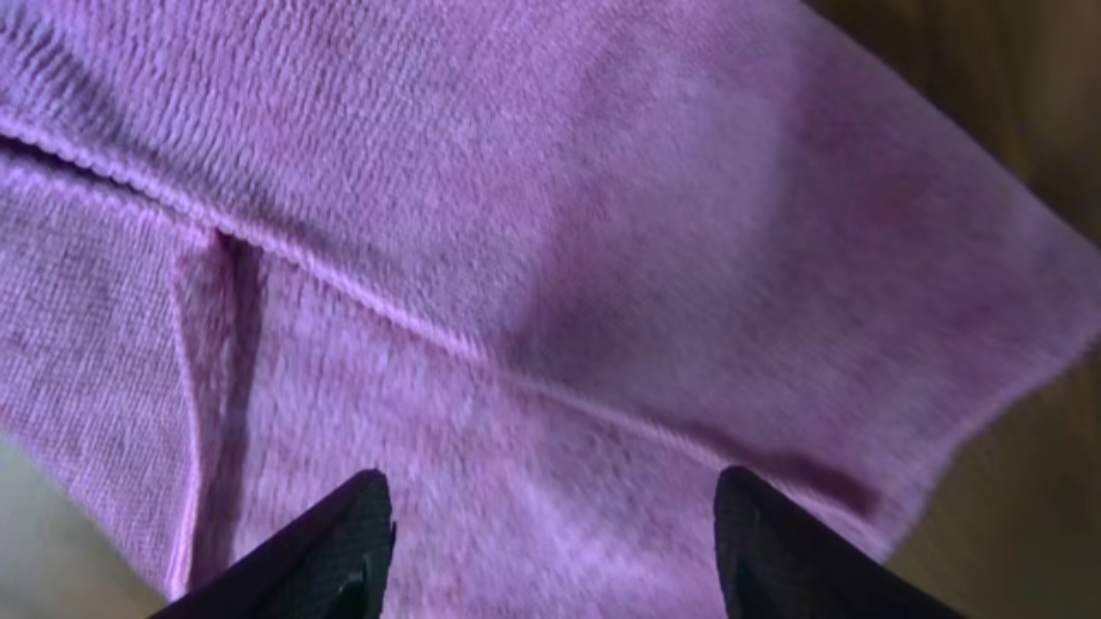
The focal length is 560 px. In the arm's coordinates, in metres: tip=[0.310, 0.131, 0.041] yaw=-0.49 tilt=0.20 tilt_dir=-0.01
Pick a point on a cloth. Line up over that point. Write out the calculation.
Cloth: at (541, 255)
Spot straight below the gripper: (510, 375)
Offset right in the image ≈ 0.007 m
Offset up in the image ≈ 0.031 m
Image right, in the arm's axes = (cos(yaw), sin(yaw)) = (cos(-0.49), sin(-0.49)) = (0.882, -0.471)
Image up, in the arm's axes = (-sin(yaw), cos(yaw)) = (0.471, 0.882)
Move = offset right · image right + offset up · image up = 0.007 · (0.882, -0.471) + 0.031 · (0.471, 0.882) = (0.021, 0.024) m
New position = tip + move = (0.310, 0.131) + (0.021, 0.024) = (0.331, 0.155) m
Length of the move = √(0.021² + 0.024²) = 0.032 m
Lined up to begin with (within 0.02 m)? 0.032 ≥ 0.02, so no
